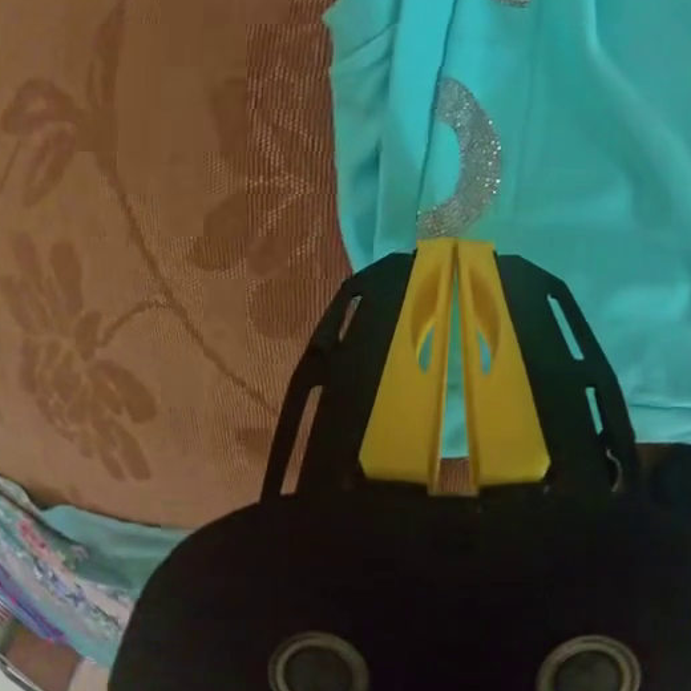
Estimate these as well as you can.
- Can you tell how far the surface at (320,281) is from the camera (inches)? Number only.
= 8.1
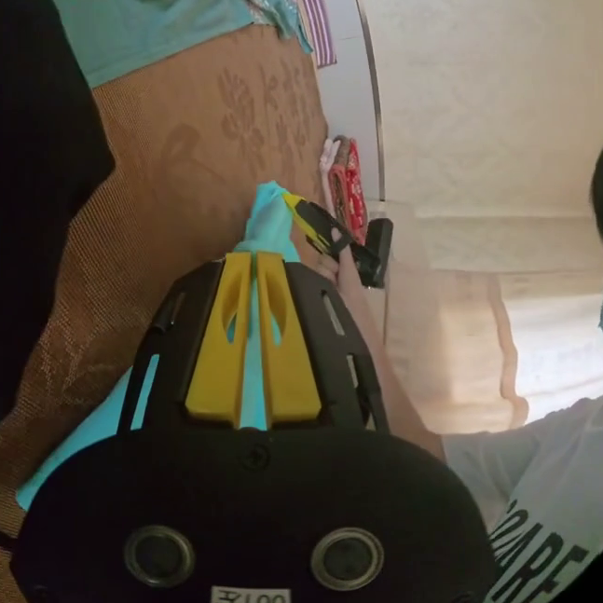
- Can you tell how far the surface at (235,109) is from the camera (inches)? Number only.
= 12.8
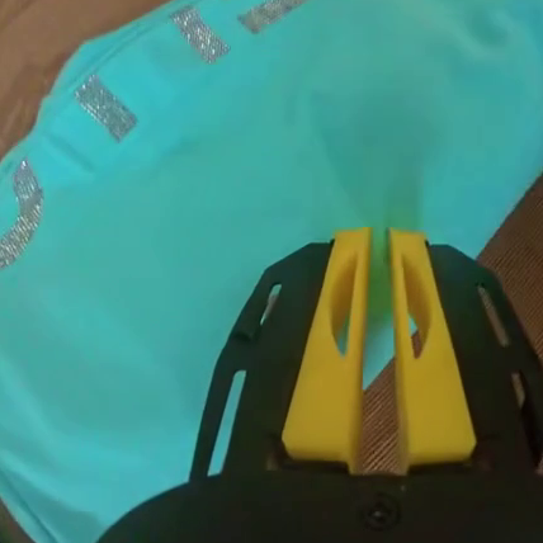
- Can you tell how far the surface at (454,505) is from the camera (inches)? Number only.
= 1.8
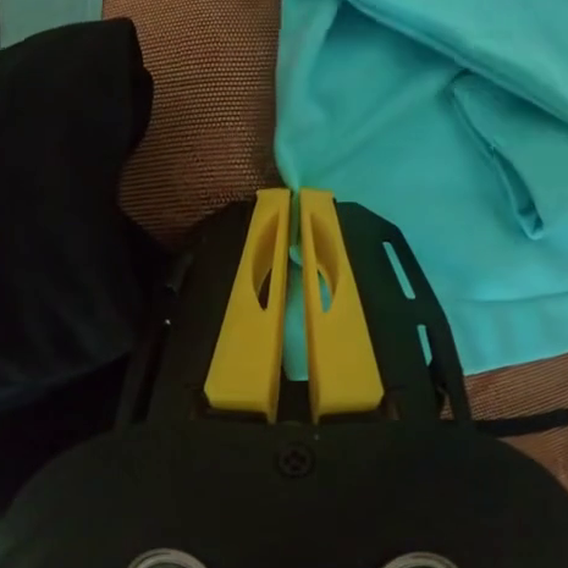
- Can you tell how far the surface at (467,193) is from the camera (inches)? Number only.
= 6.8
